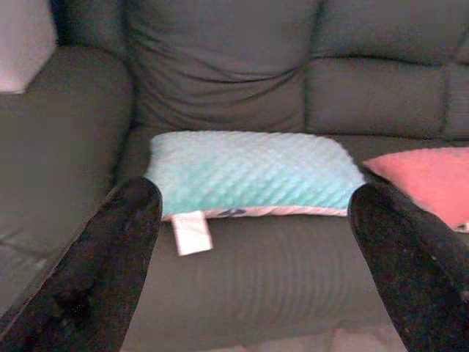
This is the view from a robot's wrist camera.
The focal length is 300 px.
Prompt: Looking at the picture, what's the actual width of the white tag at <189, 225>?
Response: 50 mm.

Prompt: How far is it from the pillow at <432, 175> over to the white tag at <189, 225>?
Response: 552 mm.

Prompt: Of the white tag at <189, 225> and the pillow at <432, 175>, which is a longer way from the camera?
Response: The pillow.

